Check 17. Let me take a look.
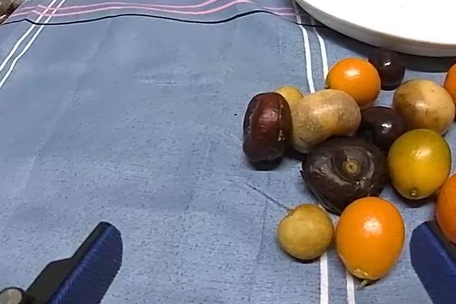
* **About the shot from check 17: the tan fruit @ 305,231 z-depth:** 16.0cm
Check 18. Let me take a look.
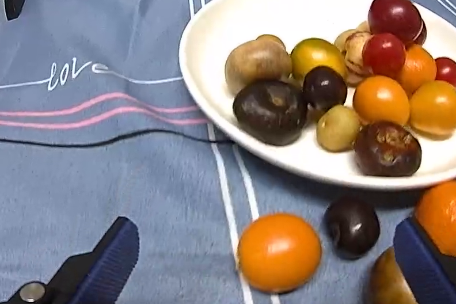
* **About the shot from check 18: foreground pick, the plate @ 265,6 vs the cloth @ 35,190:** the cloth
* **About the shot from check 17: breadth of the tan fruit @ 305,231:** 2.8cm
